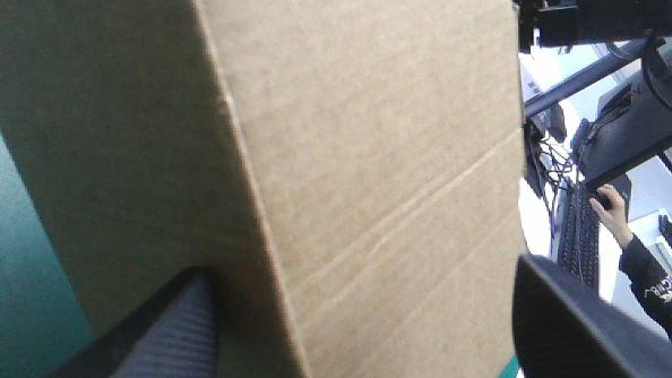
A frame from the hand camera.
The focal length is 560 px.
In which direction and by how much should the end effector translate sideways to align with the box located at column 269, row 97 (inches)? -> 0.7in left, approximately.
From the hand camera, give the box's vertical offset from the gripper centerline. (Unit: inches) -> Looks like 1.7in up.
